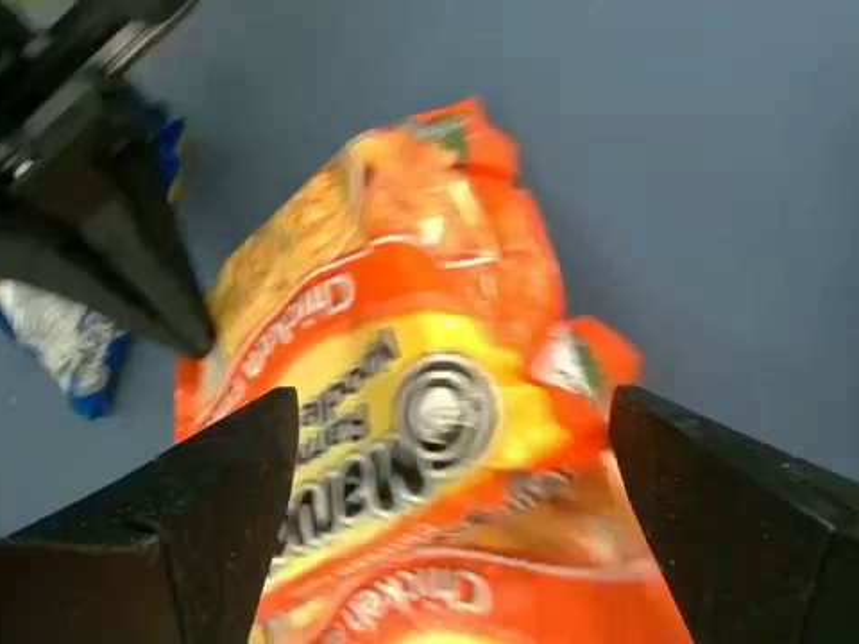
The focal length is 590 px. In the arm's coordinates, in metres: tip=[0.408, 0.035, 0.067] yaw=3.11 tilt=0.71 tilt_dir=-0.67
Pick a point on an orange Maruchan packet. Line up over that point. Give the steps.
Orange Maruchan packet: at (462, 539)
Going straight down, the gripper lands at: (482, 418)
Error right in the picture ≈ -0.012 m
Error up in the picture ≈ -0.028 m
Picture right, in the arm's axes = (cos(yaw), sin(yaw)) = (cos(3.11), sin(3.11)) = (-1.000, 0.032)
Picture up, in the arm's axes = (-sin(yaw), cos(yaw)) = (-0.032, -1.000)
Move = error right × picture right + error up × picture up = -0.012 × (-1.000, 0.032) + (-0.028) × (-0.032, -1.000) = (0.013, 0.028) m
Goal = tip + move = (0.408, 0.035) + (0.013, 0.028) = (0.421, 0.063) m
Distance to move = √(0.013² + 0.028²) = 0.031 m
Lined up before moving (within 0.02 m)? 0.031 ≥ 0.02, so no
